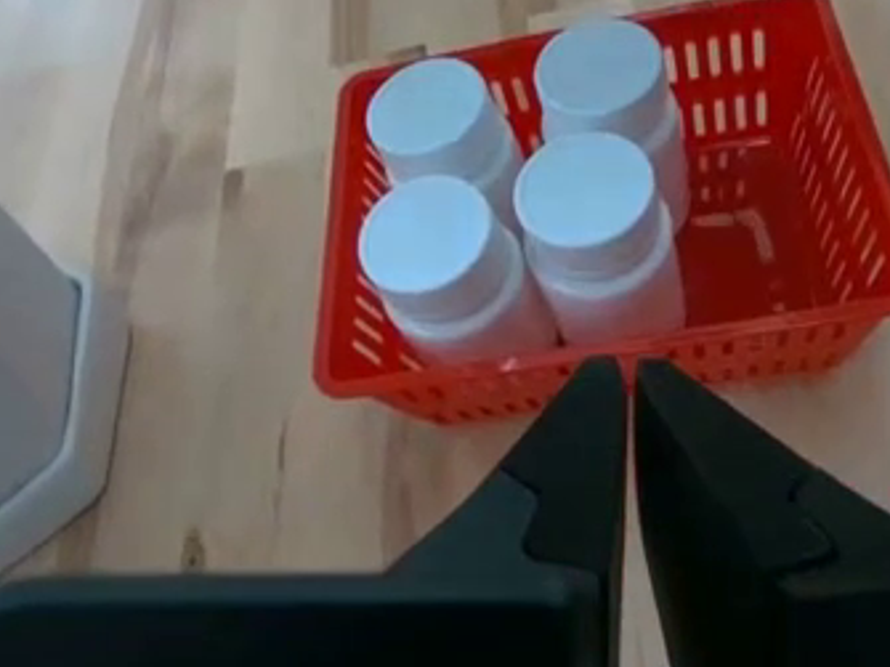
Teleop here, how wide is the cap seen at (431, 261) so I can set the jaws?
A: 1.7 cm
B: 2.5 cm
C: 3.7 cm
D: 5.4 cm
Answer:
C
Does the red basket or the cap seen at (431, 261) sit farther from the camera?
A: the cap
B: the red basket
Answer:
B
